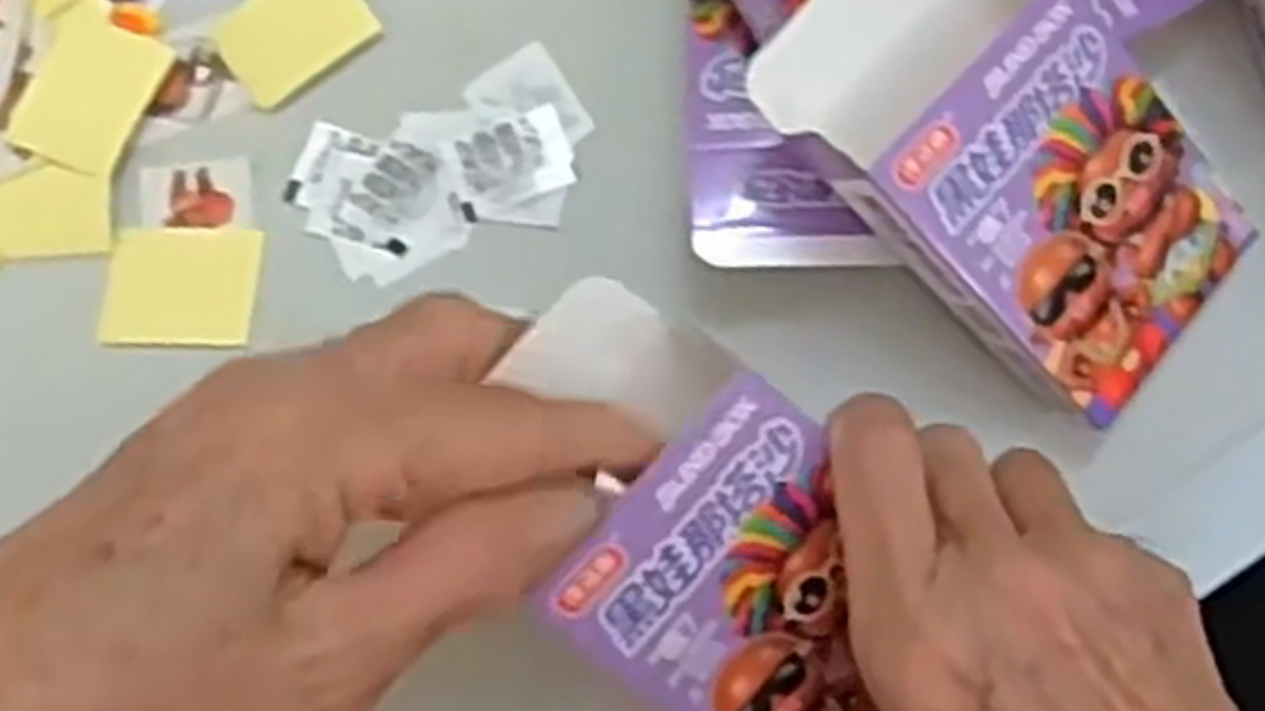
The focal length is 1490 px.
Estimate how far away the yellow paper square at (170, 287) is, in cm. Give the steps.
Endpoints: (104, 285), (259, 285)
Physical size ≈ 4.1 cm
Apparent size = 259 - 104 = 155 px
Depth = focal length * physical size / apparent size = 1490 * 4.1 / 155 = 39.4 cm
